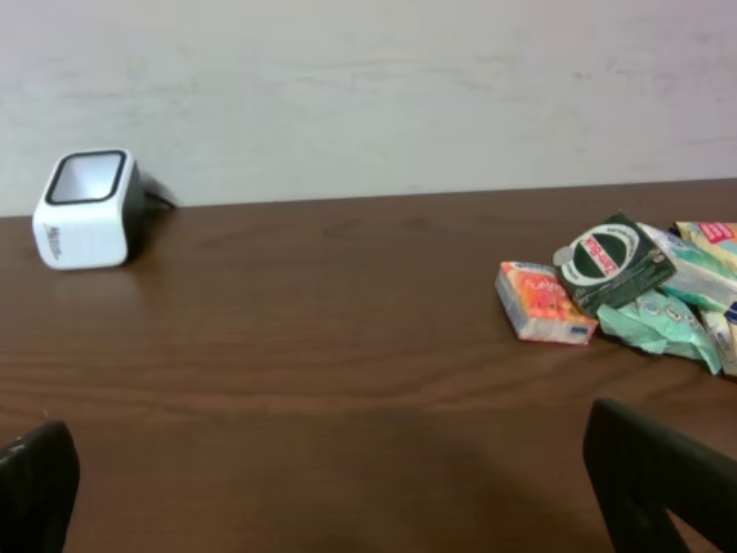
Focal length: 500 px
Between the pale wall at 323,77 and the spot at 485,433, the greater distance from the camera belongs to the pale wall at 323,77.
Measured in 3D, the distance from the pale wall at 323,77 to the spot at 168,209 is 24.6 centimeters.
In this image, the depth of the spot at 168,209 is roughly 59.3 centimeters.
Of the spot at 33,134 and the spot at 114,246, the more distant from the viewpoint is the spot at 33,134.
The spot at 197,218 has a depth from the camera of 57.1 centimeters.
The spot at 114,246 and the spot at 197,218 are 12.9 centimeters apart.
Between the spot at 111,129 and the spot at 33,134, the distance is 9.2 centimeters.
